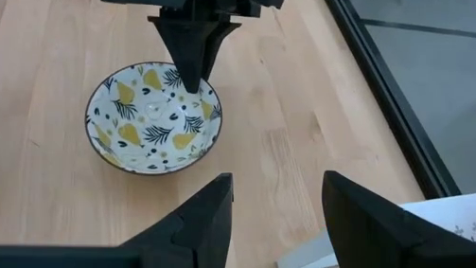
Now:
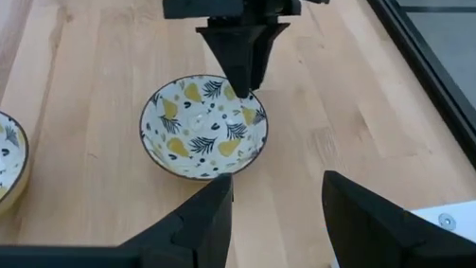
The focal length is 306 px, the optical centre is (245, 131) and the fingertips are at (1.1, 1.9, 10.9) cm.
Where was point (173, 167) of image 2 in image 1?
[119, 156]
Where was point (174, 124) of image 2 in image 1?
[130, 109]
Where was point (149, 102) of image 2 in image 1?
[100, 86]
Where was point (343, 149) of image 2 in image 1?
[297, 150]
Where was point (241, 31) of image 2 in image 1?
[192, 26]
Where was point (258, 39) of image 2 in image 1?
[210, 35]
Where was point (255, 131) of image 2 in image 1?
[210, 127]
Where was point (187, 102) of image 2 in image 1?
[146, 89]
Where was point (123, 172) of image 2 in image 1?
[66, 162]
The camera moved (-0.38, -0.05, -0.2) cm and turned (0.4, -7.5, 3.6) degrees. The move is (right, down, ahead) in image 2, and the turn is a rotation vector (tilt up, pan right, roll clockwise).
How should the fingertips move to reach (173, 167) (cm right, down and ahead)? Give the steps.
Match in image 1: (119, 156)
Lens distortion: small
With the camera's turn undone = (119, 156) rotated by (-0.4, 7.5, -3.6) degrees = (165, 163)
Parallax in x = 165 - 173 = -8 px, too small to triangulate
Estimated depth ~ 29.1 cm
Right of the camera = (x - centre x) * depth / focal length = (173 - 245) * 29.1 / 306 = -6.8 cm
Down from the camera = (y - centre y) * depth / focal length = (167 - 131) * 29.1 / 306 = 3.4 cm
Offset = (right, down, depth) - fingertips = (-6.8, 3.4, 29.1) - (1.1, 1.9, 10.9) = (-7.9, 1.5, 18.2) cm
Would the fingertips close on that exact spot? no
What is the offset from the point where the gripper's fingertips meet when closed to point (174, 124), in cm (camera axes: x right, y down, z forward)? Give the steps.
Match in image 1: (130, 109)
Lens distortion: small
With the camera's turn undone = (130, 109) rotated by (-0.4, 7.5, -3.6) degrees = (173, 118)
Parallax in y = 118 - 124 = -6 px, too small to triangulate
Estimated depth ~ 31.7 cm
Right of the camera = (x - centre x) * depth / focal length = (174 - 245) * 31.7 / 306 = -7.4 cm
Down from the camera = (y - centre y) * depth / focal length = (124 - 131) * 31.7 / 306 = -0.7 cm
Offset = (right, down, depth) - fingertips = (-7.4, -0.7, 31.7) - (1.1, 1.9, 10.9) = (-8.5, -2.6, 20.8) cm
Would the fingertips close on that exact spot? no
